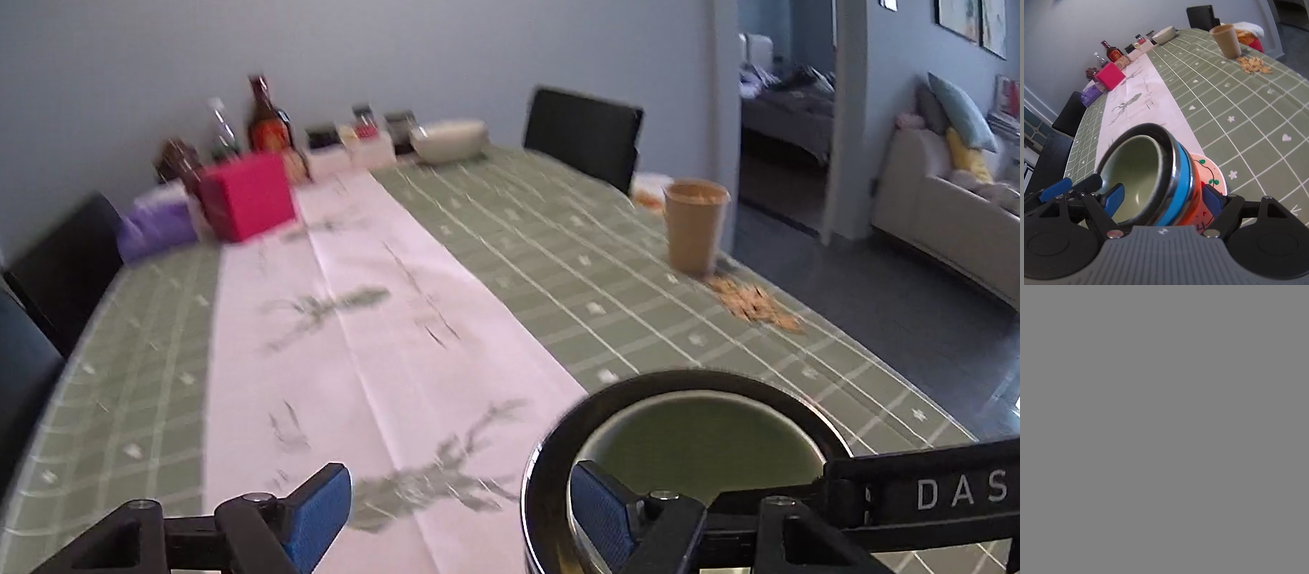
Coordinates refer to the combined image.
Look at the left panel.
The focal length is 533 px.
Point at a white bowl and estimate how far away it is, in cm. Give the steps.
Pixel: (450, 139)
Opposite edges: (413, 147), (488, 134)
Span in the image = √((488 − 413)² + (147 − 134)²) = 76 px
True span ≈ 14.4 cm
Depth = focal length × true span / span in the image = 533 × 14.4 / 76 = 101.0 cm
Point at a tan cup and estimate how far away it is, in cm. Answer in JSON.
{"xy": [697, 219], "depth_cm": 49.3}
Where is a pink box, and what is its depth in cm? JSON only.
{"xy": [248, 193], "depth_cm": 76.5}
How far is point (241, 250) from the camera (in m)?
0.764
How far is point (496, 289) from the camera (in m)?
0.551
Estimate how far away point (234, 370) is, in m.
0.481
